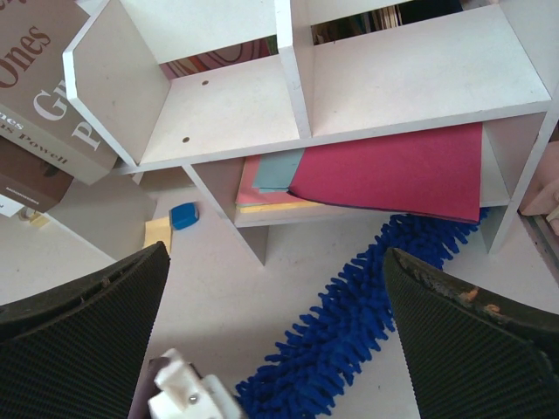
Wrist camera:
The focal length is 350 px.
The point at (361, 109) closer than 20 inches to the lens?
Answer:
Yes.
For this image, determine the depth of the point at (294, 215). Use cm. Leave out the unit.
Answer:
42.3
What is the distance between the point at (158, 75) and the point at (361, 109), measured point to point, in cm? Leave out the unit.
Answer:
24.8
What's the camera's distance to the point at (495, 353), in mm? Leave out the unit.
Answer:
74
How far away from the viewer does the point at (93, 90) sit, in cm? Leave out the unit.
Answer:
30.6
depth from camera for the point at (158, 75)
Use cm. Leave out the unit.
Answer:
40.7
